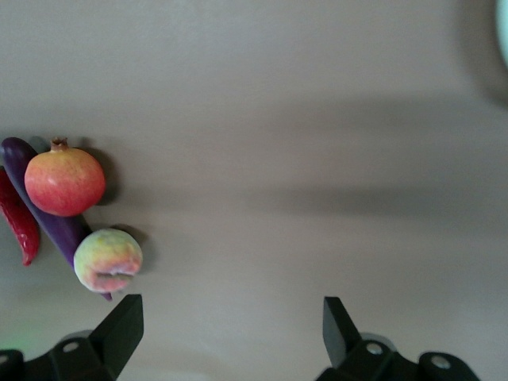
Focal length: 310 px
Operator: To centre the eggplant by trimming the frame, which side should I trim, right or left?
Robot: right
Operator: Splitting the photo down the middle, which half would be safe to throw away if the eggplant is needed, right or left?
Robot: right
